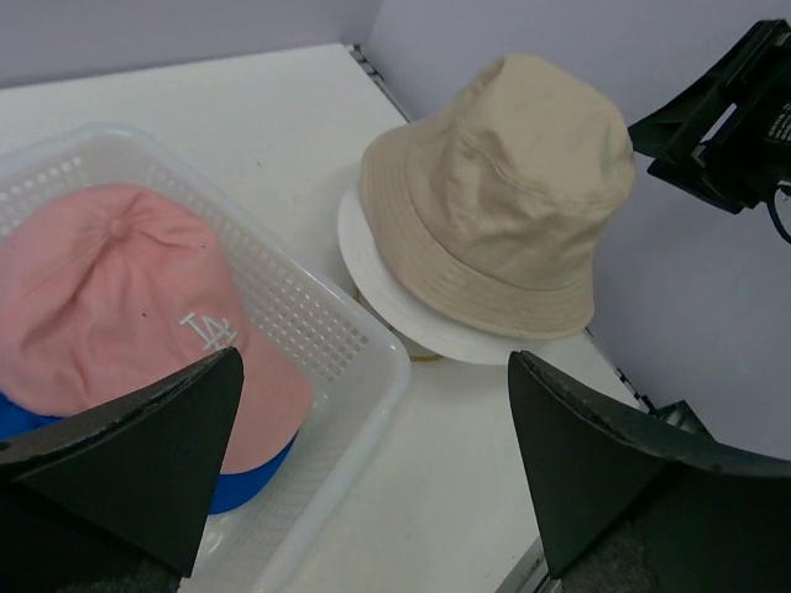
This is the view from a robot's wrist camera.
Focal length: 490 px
(1) So that the arms' paths don't cross, which object should the right-hand arm in the image handle, the pink cap at (119, 295) or the beige hat?
Solution: the beige hat
(2) If the picture were flipped upside down, would the pink cap at (119, 295) be below the beige hat?
Solution: no
(3) With zero at the image's left edge, would a horizontal ruler reading at the pink cap at (119, 295) exceed one at the beige hat?
Solution: no
